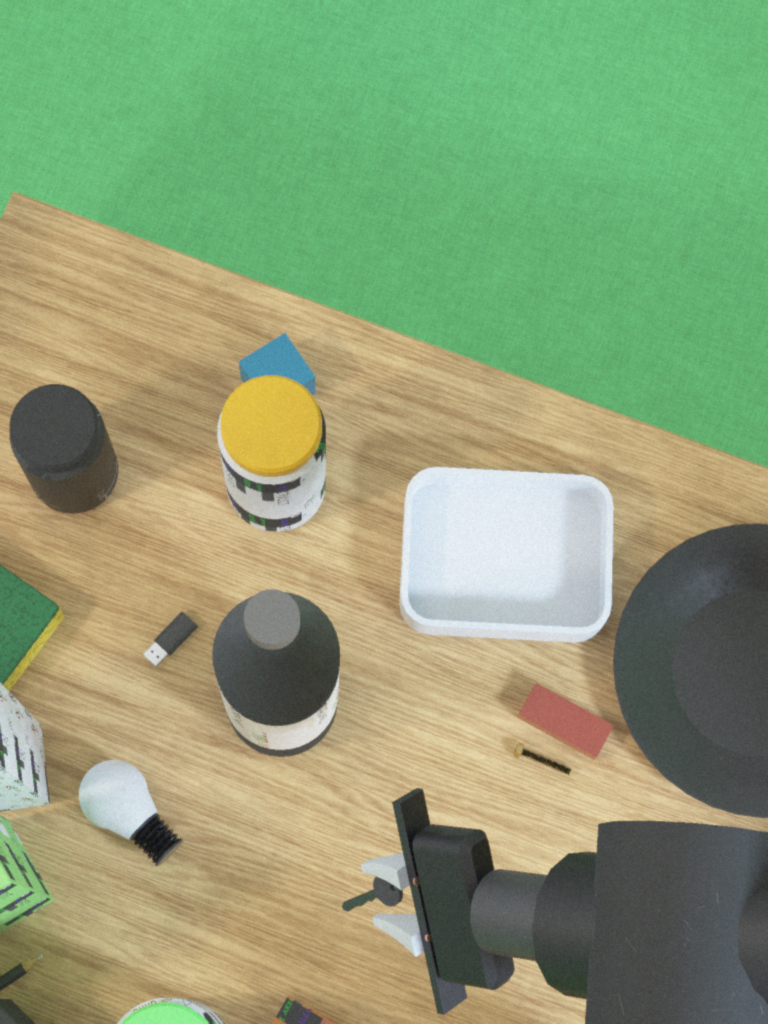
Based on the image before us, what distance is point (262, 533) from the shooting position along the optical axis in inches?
54.28

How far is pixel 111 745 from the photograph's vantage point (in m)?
1.339

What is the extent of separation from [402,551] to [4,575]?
0.892ft

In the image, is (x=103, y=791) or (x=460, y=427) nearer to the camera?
(x=103, y=791)

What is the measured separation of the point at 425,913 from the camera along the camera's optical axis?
43.26 inches

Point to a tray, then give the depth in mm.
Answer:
[506,554], 1377 mm

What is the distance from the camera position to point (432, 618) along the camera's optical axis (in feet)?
4.477

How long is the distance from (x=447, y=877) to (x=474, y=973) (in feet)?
0.185

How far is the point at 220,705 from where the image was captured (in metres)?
1.348

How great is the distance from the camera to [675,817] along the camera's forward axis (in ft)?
4.394

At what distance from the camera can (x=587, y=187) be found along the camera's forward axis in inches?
83.17

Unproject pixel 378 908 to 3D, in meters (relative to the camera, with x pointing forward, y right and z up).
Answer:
(1.318, -0.004, -0.265)

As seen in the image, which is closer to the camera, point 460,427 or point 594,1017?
point 594,1017

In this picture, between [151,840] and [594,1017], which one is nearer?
[594,1017]

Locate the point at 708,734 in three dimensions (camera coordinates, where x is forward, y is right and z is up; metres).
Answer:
(1.350, 0.222, -0.152)

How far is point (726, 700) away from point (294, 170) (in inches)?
37.70

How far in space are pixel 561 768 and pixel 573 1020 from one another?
16.6 centimetres

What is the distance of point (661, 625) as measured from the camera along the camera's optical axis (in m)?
1.362
